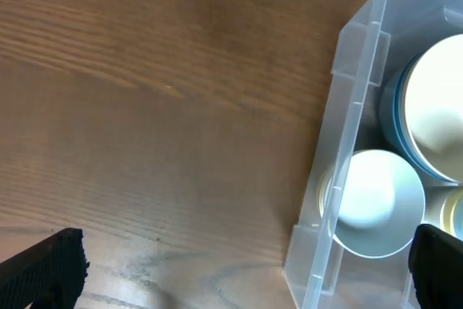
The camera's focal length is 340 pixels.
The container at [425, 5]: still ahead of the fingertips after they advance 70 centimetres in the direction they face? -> no
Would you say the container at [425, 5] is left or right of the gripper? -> right
